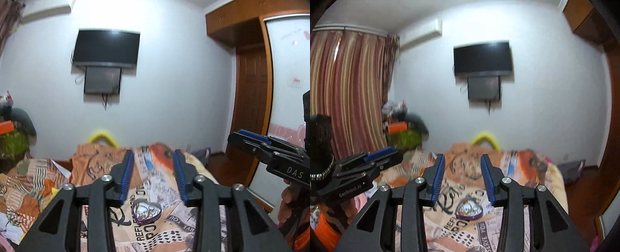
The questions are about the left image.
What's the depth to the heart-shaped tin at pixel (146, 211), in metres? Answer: 0.374m
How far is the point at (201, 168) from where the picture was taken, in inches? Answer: 31.2in
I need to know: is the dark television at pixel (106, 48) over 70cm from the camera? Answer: Yes
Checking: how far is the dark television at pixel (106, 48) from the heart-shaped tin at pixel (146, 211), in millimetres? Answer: 1439mm
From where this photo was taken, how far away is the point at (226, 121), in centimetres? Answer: 212.3cm
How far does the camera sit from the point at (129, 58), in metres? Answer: 1.270m
